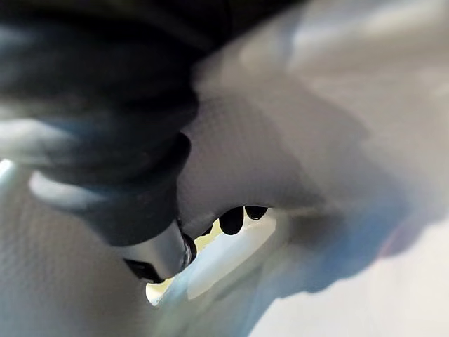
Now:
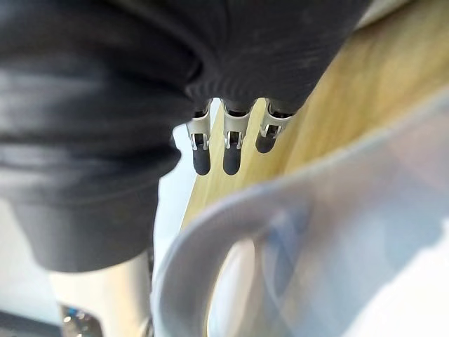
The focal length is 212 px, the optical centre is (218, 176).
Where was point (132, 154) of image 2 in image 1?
on the gripper
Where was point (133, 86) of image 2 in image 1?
on the gripper
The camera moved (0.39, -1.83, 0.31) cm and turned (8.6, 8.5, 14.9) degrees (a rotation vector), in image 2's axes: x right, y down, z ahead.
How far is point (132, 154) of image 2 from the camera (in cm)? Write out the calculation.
Match in image 1: it moves with the camera, so can't triangulate
Depth by eye ~ 5.0 cm
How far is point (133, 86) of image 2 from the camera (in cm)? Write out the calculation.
Match in image 1: it moves with the camera, so can't triangulate
Depth by eye ~ 4.1 cm
